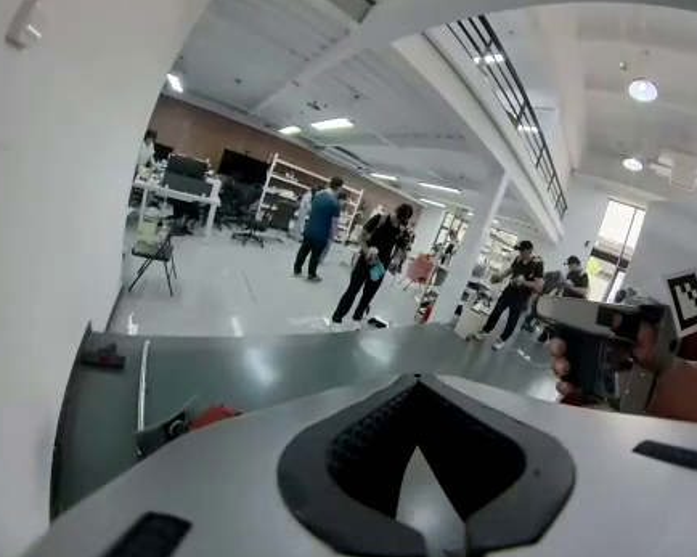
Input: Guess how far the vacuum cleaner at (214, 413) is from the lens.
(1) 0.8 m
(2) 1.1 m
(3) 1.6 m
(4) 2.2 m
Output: (1)
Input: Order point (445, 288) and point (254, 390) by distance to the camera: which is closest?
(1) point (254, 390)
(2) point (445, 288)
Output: (1)
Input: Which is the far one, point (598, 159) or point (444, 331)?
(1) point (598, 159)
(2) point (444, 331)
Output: (1)
